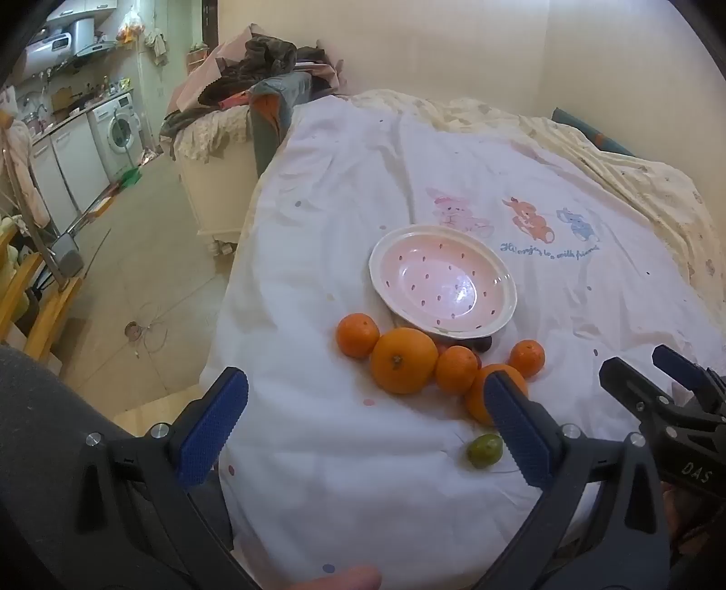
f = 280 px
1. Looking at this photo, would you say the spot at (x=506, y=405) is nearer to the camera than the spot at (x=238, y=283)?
yes
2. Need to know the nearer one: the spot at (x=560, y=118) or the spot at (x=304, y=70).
spot at (x=304, y=70)
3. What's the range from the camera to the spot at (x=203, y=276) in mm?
976
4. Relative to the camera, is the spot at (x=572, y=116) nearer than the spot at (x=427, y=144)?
no
